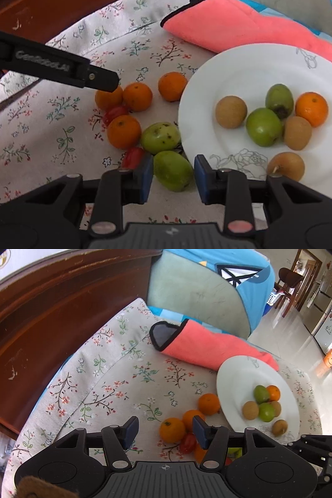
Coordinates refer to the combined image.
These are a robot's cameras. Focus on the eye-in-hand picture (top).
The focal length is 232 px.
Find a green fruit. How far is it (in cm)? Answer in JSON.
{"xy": [173, 170], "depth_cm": 17.0}
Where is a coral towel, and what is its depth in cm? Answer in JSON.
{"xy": [224, 26], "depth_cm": 28.2}
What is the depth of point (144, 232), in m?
0.055
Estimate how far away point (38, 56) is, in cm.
11.4
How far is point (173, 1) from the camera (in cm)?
39.3
